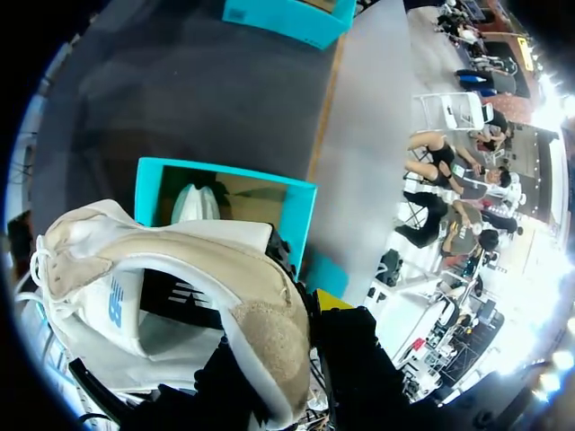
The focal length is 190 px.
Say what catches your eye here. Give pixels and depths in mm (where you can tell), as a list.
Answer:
- shoebox (301,211): 364 mm
- shoe (183,277)

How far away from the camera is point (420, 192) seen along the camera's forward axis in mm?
1412

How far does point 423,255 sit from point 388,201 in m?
2.308

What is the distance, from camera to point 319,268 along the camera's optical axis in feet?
3.683

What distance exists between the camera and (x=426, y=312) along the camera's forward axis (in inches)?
28.04

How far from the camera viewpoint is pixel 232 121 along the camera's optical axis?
0.355 metres

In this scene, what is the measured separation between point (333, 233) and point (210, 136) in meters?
0.817

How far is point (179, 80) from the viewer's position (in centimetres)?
26.9

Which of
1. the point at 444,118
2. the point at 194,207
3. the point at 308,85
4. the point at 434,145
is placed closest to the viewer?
the point at 194,207

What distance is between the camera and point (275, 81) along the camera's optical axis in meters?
0.362

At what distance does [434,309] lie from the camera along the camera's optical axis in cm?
75.8

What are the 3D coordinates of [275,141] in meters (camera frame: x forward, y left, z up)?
(0.408, 0.058, 0.184)

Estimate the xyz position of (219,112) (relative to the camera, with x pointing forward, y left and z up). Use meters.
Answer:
(0.337, 0.177, 0.236)

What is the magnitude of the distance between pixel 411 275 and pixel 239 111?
181.6cm

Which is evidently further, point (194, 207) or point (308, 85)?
point (308, 85)

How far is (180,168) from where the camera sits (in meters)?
0.329

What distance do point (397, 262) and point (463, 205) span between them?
0.900 metres

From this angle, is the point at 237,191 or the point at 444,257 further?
the point at 444,257
